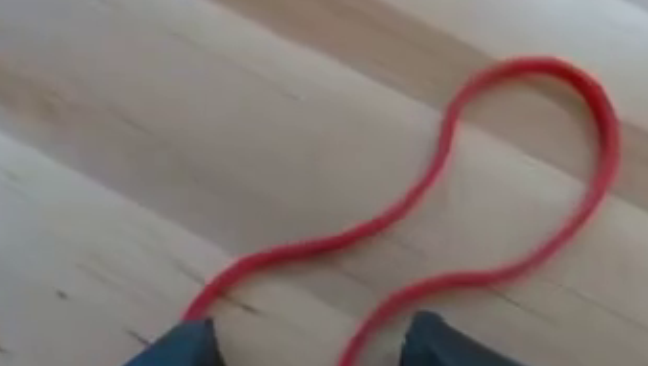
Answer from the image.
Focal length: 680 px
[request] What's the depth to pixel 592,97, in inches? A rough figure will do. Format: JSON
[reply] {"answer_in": 5}
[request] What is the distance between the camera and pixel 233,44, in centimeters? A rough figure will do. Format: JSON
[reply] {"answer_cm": 13}
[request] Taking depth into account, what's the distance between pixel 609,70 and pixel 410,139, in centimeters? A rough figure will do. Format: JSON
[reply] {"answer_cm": 4}
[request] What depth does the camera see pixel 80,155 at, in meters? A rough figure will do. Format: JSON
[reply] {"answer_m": 0.12}
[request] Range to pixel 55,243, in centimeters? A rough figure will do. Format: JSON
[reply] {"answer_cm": 11}
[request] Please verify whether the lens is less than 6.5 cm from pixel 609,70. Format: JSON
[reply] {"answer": false}
